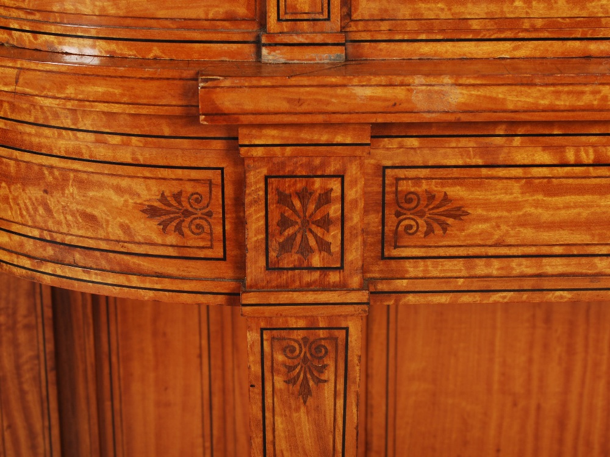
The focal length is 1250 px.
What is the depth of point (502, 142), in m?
0.730
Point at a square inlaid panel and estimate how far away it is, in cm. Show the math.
Position in the image: (304, 223)
Endpoints: (303, 286), (304, 158)
Size in pixels = sqrt((304 - 303)^2 + (286 - 158)^2) = 128 px
Actual size: about 7.5 cm
Depth = focal length * actual size / size in pixels = 1250 * 7.5 / 128 = 73.2 cm
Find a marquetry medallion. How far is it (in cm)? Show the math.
Position in the image: (304, 221)
Endpoints: (304, 269), (305, 175)
Size in pixels = sqrt((305 - 304)^2 + (269 - 175)^2) = 94 px
Actual size: about 5.5 cm
Depth = focal length * actual size / size in pixels = 1250 * 5.5 / 94 = 73.1 cm
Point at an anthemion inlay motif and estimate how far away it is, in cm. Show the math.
Position in the image: (424, 213)
Endpoints: (394, 214), (469, 212)
Size in pixels = sqrt((469 - 394)^2 + (214 - 212)^2) = 75 px
Actual size: about 4.5 cm
Depth = focal length * actual size / size in pixels = 1250 * 4.5 / 75 = 75.0 cm
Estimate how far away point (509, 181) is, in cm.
73.8
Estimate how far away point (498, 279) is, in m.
0.760
